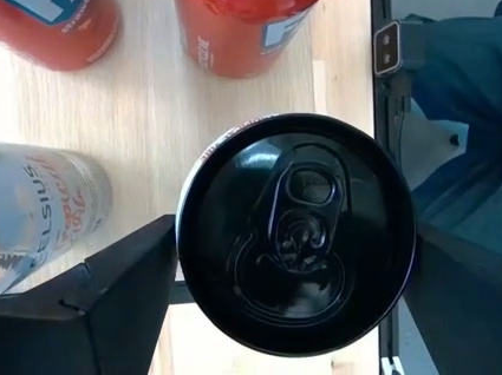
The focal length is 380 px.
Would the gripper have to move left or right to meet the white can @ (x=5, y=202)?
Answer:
left
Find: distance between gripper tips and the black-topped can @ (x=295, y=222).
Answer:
16 mm
